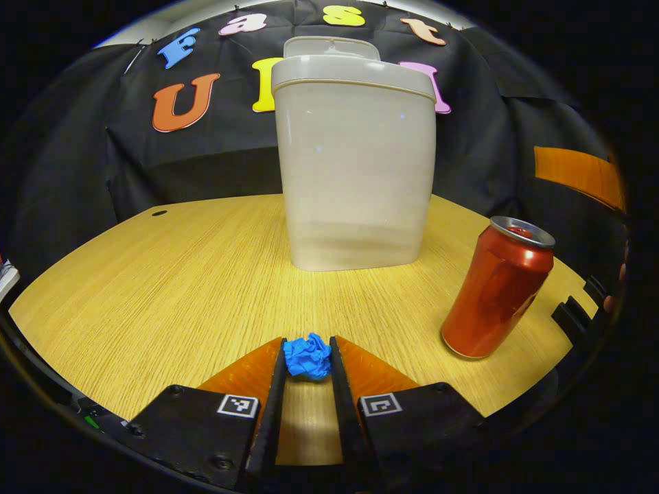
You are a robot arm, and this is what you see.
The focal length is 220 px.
At what distance from the camera does the spot at (425, 307) appear? No need to be exact. Tell me briefly. Answer: Around 22 cm.
At what distance from the camera does the spot at (281, 120) appear? No need to be exact. Tell me briefly. Answer: Around 20 cm.
At what distance from the camera does the open bin seen at (355, 172) appear? No need to be exact. Tell me briefly. Answer: Around 22 cm.
At what distance from the camera does the spot at (406, 136) appear? No need to be exact. Tell me briefly. Answer: Around 21 cm.
At what distance from the camera does the spot at (254, 156) appear? No need to be exact. Tell me briefly. Answer: Around 63 cm.
